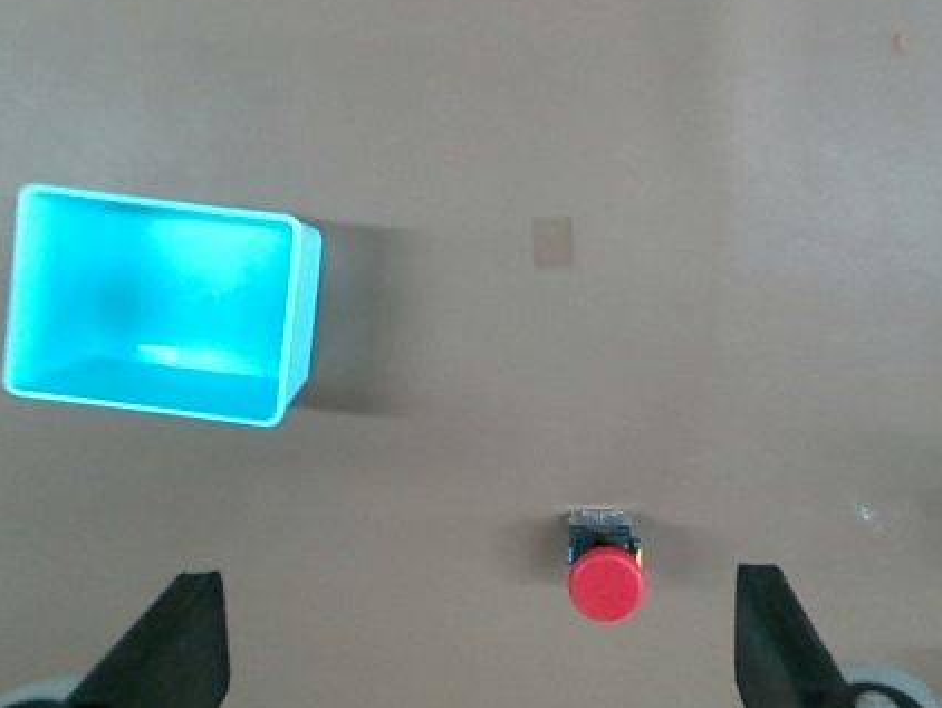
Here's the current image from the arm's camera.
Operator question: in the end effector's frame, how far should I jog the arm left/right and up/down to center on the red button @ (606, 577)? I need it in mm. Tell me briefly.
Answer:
Go 43mm right and 120mm down.
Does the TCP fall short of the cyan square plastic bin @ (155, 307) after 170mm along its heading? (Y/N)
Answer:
Y
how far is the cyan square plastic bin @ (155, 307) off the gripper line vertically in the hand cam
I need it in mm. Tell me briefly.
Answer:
You need 6mm up.
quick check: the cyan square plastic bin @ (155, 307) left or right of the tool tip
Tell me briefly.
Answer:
Left!
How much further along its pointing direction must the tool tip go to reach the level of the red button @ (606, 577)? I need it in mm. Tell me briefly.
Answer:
Around 262mm forward.
